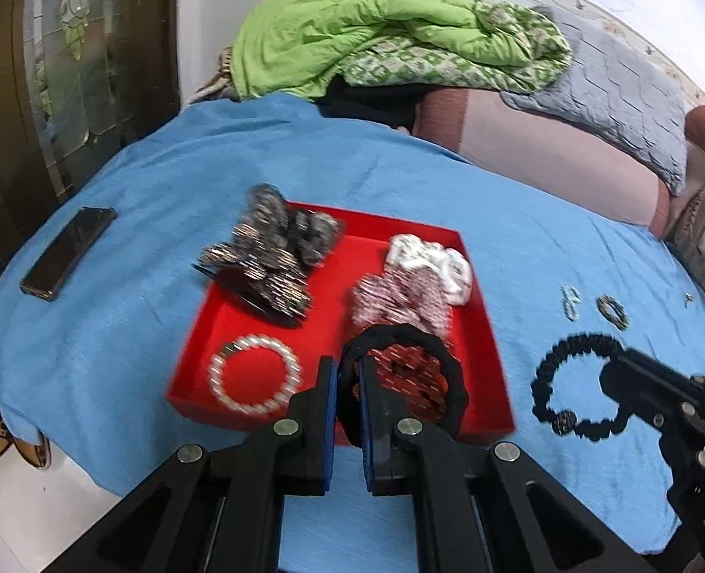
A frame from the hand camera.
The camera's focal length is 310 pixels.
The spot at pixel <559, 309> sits 33 cm from the camera.
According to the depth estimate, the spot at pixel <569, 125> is 55 cm from the camera.
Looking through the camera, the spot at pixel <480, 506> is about 6 cm away.
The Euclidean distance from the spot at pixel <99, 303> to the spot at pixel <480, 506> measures 33 cm.
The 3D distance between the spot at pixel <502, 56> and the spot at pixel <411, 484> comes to 76 cm.
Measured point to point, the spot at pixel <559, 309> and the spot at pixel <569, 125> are 54 cm apart.
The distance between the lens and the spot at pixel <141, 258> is 28 cm.
